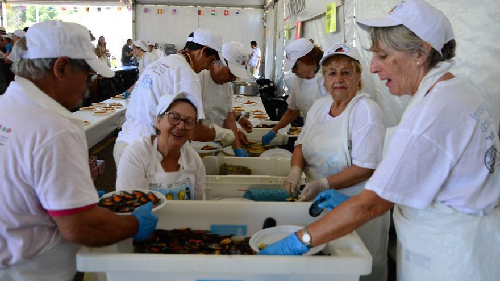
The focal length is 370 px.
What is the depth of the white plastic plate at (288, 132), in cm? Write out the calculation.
Endpoints: (278, 131), (300, 132)
Physical size ≈ 21.9 cm
Size in pixels = √((300 − 278)² + (132 − 131)²) = 22 px
Distance from the camera = focal length × physical size / size in pixels = 370 × 21.9 / 22 = 368.3 cm
